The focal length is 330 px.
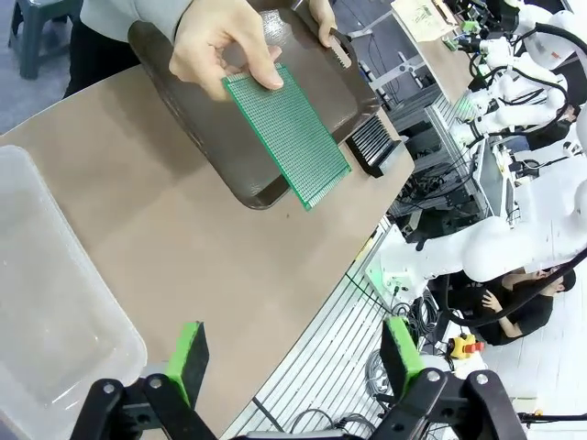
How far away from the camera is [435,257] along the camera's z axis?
0.882 metres

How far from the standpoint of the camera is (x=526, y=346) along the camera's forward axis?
209.4cm

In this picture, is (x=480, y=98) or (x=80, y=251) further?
(x=480, y=98)

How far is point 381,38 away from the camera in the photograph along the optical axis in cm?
310.1

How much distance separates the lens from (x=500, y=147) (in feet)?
7.504

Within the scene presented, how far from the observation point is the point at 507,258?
0.691 metres

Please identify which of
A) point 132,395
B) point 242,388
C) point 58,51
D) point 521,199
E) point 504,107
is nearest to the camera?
point 132,395

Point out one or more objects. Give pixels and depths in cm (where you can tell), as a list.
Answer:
- long green PCB [289,137]: 25.7 cm
- dark brown tray [211,129]: 38.8 cm
- black slotted rack [371,147]: 86.1 cm
- clear box [45,302]

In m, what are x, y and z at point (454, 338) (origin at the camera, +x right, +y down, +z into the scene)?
(0.620, 0.441, 1.123)

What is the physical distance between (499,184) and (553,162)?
110.3cm

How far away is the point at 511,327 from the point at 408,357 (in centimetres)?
245.4

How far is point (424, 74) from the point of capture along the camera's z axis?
10.653 ft

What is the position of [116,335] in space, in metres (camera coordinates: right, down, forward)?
(-0.250, 0.158, 0.405)

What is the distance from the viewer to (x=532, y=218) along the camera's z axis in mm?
1724

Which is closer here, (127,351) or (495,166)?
(127,351)

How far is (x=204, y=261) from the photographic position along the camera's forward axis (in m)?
0.528

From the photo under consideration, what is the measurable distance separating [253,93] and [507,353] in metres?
2.884

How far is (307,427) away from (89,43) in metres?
0.986
